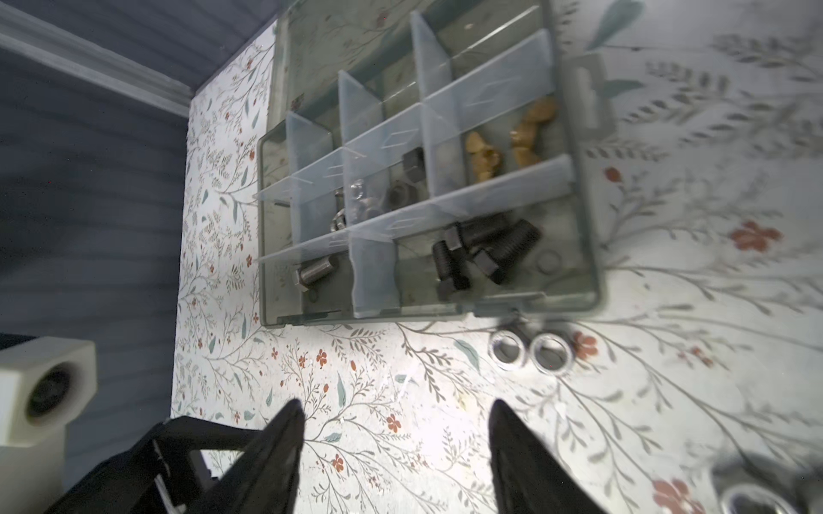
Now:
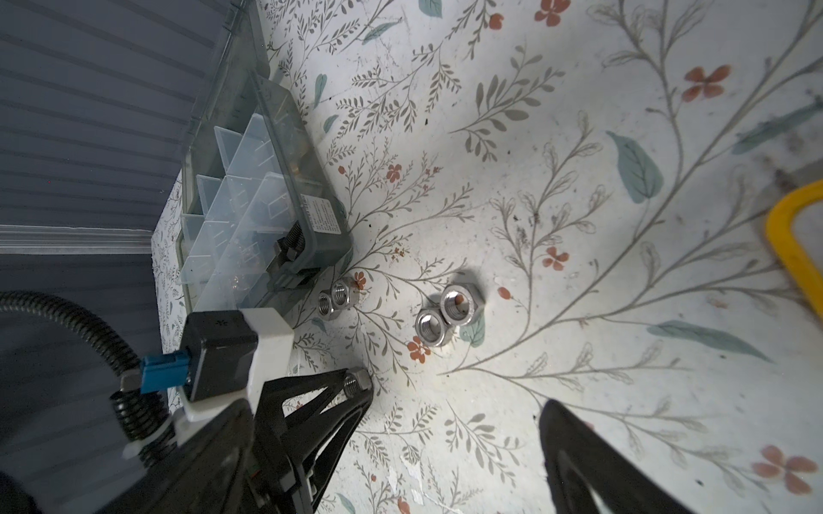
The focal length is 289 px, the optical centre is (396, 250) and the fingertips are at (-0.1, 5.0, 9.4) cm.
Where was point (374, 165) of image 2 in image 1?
[706, 203]
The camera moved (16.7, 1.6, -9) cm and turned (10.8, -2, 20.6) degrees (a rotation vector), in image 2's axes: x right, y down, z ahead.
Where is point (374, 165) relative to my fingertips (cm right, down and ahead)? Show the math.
Match in image 1: (706, 203)
Lens distortion: small
Corrected for the turn = (706, 203) rotated by (-10.8, 2, -20.6) degrees = (686, 150)
Disparity in x = 686 - 374 = 312 px
Pixels from centre = 686 - 396 = 290 px
Depth = (focal length * move right - pixels from centre * move ahead) / disparity = (289 * 16.7 - 290 * (-9)) / 312 = (4826.3 - (-2610)) / 312 = 7436.3 / 312 = 23.8 cm
Right of the camera: about -1.8 cm
Down from the camera: about -6.6 cm
Offset = (right, down, depth) - fingertips = (-1.8, -6.6, 23.8) - (-0.1, 5.0, 9.4) = (-1.7, -11.6, 14.4) cm
Would closing now pinch that exact spot? no
